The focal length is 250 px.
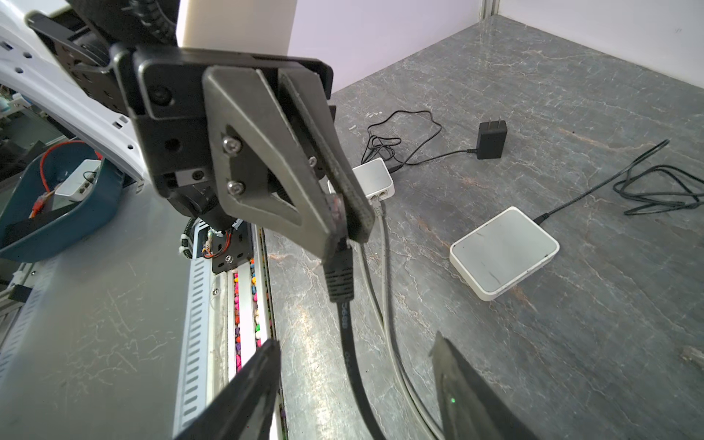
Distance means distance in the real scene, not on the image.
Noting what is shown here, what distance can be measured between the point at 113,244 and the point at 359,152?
55.8 cm

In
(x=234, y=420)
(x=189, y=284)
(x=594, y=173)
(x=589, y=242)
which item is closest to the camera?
(x=234, y=420)

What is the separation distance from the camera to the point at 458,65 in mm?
560

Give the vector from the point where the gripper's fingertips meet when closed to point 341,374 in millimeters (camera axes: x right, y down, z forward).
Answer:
(-15, 127, 191)

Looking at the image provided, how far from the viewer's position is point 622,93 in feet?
1.307

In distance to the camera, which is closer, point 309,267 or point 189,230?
point 309,267

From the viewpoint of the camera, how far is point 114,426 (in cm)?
31.9

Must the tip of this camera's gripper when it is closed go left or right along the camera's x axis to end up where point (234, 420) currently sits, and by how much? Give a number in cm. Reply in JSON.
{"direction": "left", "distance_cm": 2.9}

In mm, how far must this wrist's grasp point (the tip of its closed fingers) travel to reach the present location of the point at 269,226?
62

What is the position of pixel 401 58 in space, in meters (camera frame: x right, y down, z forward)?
(0.119, -0.374, 0.647)

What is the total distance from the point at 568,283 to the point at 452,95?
0.380 m

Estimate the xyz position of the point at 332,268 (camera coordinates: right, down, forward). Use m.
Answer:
(-0.009, 0.021, 0.100)

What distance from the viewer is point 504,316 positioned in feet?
0.898

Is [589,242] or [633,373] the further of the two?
[589,242]

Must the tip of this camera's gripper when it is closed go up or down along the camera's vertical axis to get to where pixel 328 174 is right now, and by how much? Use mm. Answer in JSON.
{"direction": "up", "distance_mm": 65}

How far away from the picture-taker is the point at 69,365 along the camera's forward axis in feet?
1.277

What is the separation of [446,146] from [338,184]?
0.387 meters

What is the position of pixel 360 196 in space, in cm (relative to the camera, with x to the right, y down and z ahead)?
(0.2, -0.6, 9.9)

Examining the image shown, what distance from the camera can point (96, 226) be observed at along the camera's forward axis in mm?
558

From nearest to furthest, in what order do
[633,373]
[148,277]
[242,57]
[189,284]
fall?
[242,57] → [633,373] → [189,284] → [148,277]

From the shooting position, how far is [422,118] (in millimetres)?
494

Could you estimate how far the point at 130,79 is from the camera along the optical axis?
9.5 centimetres

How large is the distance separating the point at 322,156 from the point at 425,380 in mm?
261

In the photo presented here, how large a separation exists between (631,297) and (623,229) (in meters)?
0.079

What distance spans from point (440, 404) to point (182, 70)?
5.86 inches

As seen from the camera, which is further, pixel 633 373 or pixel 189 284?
pixel 189 284

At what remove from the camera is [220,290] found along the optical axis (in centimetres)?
39.3
